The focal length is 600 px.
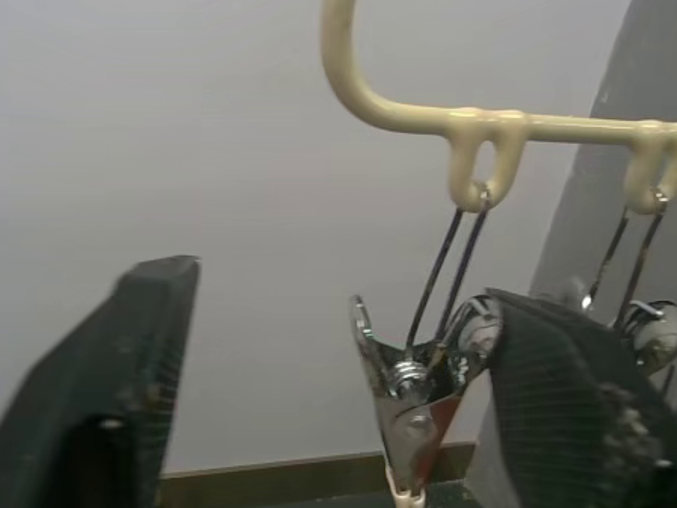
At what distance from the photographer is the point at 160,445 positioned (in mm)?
79

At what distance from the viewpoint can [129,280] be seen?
0.284ft

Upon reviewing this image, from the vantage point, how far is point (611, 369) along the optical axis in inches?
3.04

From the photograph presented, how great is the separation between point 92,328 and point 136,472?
0.062 feet

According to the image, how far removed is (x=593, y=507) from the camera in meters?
0.072

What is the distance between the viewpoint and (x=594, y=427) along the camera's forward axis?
2.88 inches

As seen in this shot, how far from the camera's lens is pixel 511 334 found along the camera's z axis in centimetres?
9.7

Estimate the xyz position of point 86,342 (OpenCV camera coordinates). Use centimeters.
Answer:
(-3.2, 1.1, 7.3)

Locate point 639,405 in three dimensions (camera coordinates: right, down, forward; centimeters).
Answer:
(3.6, 1.8, 7.2)

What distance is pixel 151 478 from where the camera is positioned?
0.250 feet

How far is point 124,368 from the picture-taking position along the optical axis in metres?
0.069

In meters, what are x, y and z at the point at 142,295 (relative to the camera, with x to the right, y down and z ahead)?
(-0.027, 0.006, 0.082)

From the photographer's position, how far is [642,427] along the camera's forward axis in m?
0.070
